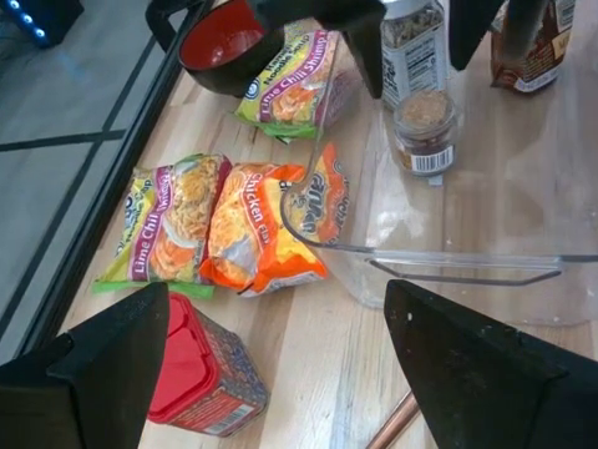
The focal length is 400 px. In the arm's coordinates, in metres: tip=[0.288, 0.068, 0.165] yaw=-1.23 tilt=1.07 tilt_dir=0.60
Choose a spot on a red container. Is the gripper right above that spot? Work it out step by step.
Red container: at (212, 394)
Spot straight below the gripper: (390, 426)
Gap right in the image ≈ -0.079 m
Gap up in the image ≈ 0.010 m
Image right, in the arm's axes = (cos(yaw), sin(yaw)) = (cos(-1.23), sin(-1.23)) = (0.334, -0.942)
Image up, in the arm's axes = (-sin(yaw), cos(yaw)) = (0.942, 0.334)
Move = gap right × image right + gap up × image up = -0.079 × (0.334, -0.942) + 0.010 × (0.942, 0.334) = (-0.017, 0.078) m
Goal = tip + move = (0.288, 0.068) + (-0.017, 0.078) = (0.271, 0.146) m
Length of the move = √((-0.017)² + 0.078²) = 0.080 m
Lined up (within 0.02 m)? 0.080 ≥ 0.02, so no
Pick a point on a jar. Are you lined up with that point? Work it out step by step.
Jar: at (425, 112)
Spot straight below the gripper: (390, 426)
Gap right in the image ≈ 0.070 m
Gap up in the image ≈ 0.174 m
Image right, in the arm's axes = (cos(yaw), sin(yaw)) = (cos(-1.23), sin(-1.23)) = (0.334, -0.942)
Image up, in the arm's axes = (-sin(yaw), cos(yaw)) = (0.942, 0.334)
Move = gap right × image right + gap up × image up = 0.070 × (0.334, -0.942) + 0.174 × (0.942, 0.334) = (0.187, -0.008) m
Goal = tip + move = (0.288, 0.068) + (0.187, -0.008) = (0.475, 0.060) m
Length of the move = √(0.187² + (-0.008)²) = 0.187 m
Lined up (within 0.02 m)? 0.187 ≥ 0.02, so no
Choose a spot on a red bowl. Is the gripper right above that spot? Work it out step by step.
Red bowl: at (221, 48)
Spot straight below the gripper: (390, 426)
Gap right in the image ≈ -0.093 m
Gap up in the image ≈ 0.383 m
Image right, in the arm's axes = (cos(yaw), sin(yaw)) = (cos(-1.23), sin(-1.23)) = (0.334, -0.942)
Image up, in the arm's axes = (-sin(yaw), cos(yaw)) = (0.942, 0.334)
Move = gap right × image right + gap up × image up = -0.093 × (0.334, -0.942) + 0.383 × (0.942, 0.334) = (0.330, 0.216) m
Goal = tip + move = (0.288, 0.068) + (0.330, 0.216) = (0.618, 0.284) m
Length of the move = √(0.330² + 0.216²) = 0.394 m
Lined up (within 0.02 m)? 0.394 ≥ 0.02, so no
